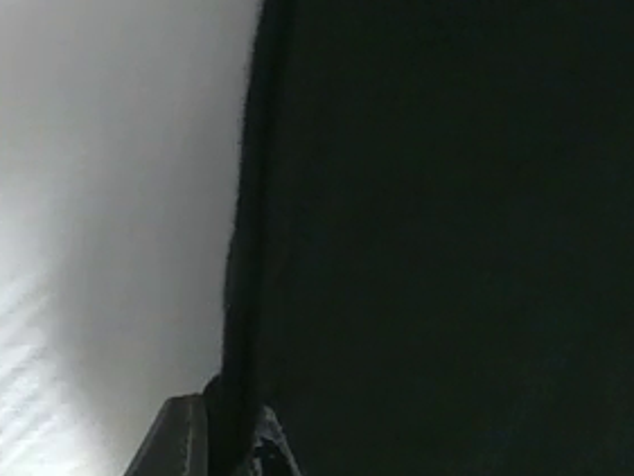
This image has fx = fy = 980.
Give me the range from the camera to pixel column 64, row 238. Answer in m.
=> 0.182 m
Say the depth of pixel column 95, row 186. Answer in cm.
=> 18.1 cm
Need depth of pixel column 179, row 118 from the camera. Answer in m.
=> 0.182 m
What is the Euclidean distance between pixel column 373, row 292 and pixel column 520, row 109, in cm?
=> 4.8 cm
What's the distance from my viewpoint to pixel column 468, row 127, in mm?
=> 203 mm
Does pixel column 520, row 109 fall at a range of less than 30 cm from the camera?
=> yes
